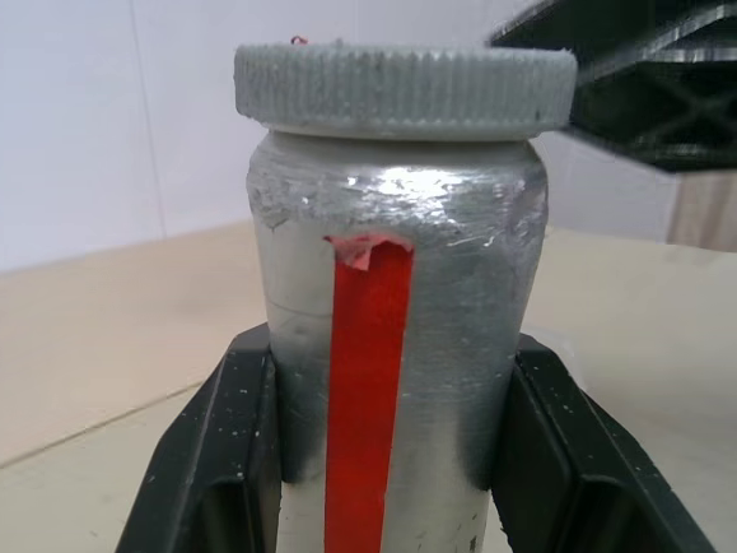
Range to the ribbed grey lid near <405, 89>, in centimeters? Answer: 5.5 cm.
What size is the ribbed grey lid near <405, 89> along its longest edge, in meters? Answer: 0.042 m.
